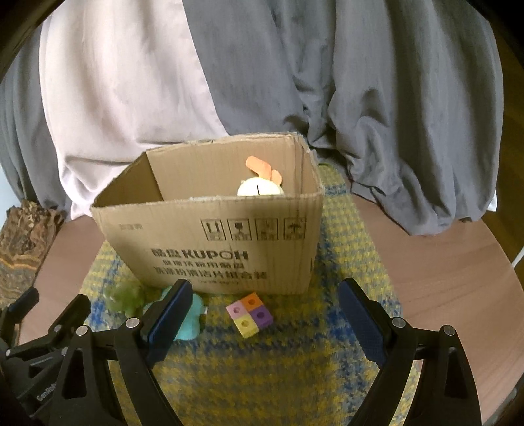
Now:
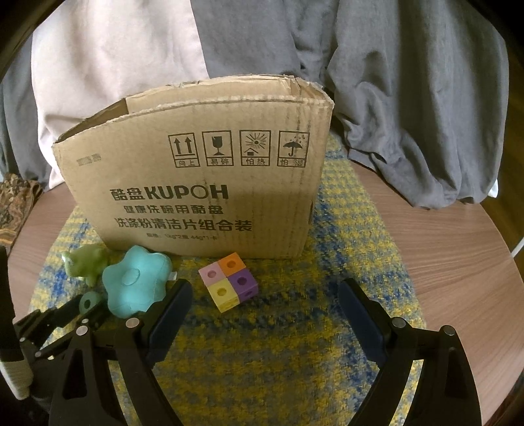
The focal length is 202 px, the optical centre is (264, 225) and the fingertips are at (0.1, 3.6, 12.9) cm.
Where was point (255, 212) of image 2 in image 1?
[269, 267]
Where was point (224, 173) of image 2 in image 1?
[244, 244]
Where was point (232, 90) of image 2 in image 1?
[243, 148]
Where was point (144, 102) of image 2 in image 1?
[164, 157]
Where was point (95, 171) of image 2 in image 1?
[136, 235]
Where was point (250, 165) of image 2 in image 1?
[264, 240]
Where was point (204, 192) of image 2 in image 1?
[230, 255]
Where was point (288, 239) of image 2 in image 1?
[295, 282]
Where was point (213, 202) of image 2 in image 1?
[237, 261]
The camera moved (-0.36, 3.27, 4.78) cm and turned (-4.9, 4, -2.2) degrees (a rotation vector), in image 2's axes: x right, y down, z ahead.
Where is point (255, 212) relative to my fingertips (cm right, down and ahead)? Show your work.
Match in image 1: (269, 267)
Lens distortion: small
Without the rotation = (269, 267) rotated by (4.9, -4, 2.2) degrees = (254, 249)
Parallax in y = 249 - 212 = 37 px
Pixels from centre = 249 - 225 = 24 px
Depth = (focal length × move down - pixels from centre × move ahead) / parallax = (202 × 3.27 - 24 × 4.78) / 37 = (660.54 - 114.72) / 37 = 545.82 / 37 = 14.8 cm
Right of the camera = (x - centre x) × depth / focal length = (255 - 264) × 14.8 / 202 = -0.7 cm
Down from the camera = (y - centre y) × depth / focal length = (212 - 225) × 14.8 / 202 = -1.0 cm
Offset = (right, down, depth) - fingertips = (-0.7, -1.0, 14.8) - (0.1, 3.6, 12.9) = (-0.8, -4.6, 1.9) cm
Between the fingers? no
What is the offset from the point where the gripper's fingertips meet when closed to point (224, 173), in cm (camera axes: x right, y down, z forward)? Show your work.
Match in image 1: (244, 244)
Lens distortion: small
Without the rotation = (244, 244) rotated by (4.9, -4, 2.2) degrees = (229, 226)
Parallax in y = 226 - 173 = 53 px
Pixels from centre = 226 - 225 = 1 px
Depth = (focal length × move down - pixels from centre × move ahead) / parallax = (202 × 3.27 - 1 × 4.78) / 53 = (660.54 - 4.78) / 53 = 655.76 / 53 = 12.4 cm
Right of the camera = (x - centre x) × depth / focal length = (224 - 264) × 12.4 / 202 = -2.5 cm
Down from the camera = (y - centre y) × depth / focal length = (173 - 225) × 12.4 / 202 = -3.2 cm
Offset = (right, down, depth) - fingertips = (-2.5, -3.2, 12.4) - (0.1, 3.6, 12.9) = (-2.6, -6.8, -0.5) cm
Between the fingers? no
